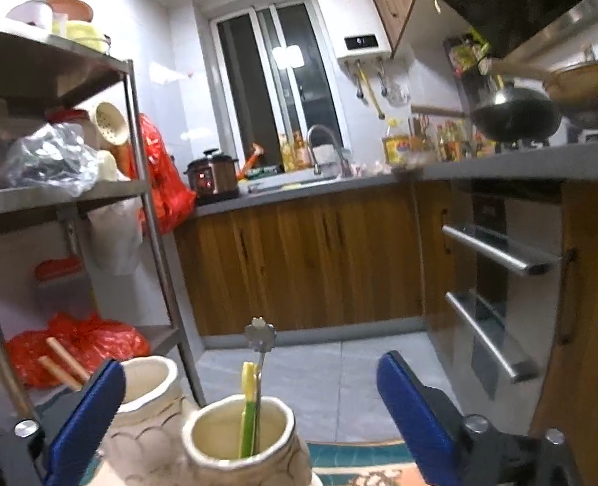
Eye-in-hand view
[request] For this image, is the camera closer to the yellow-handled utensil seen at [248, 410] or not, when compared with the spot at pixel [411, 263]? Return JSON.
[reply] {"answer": true}
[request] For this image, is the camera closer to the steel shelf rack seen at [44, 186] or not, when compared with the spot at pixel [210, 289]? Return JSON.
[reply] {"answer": true}
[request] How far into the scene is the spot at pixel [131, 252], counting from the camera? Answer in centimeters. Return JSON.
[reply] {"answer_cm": 100.3}
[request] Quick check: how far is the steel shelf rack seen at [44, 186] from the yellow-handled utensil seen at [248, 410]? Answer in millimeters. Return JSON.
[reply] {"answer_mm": 531}
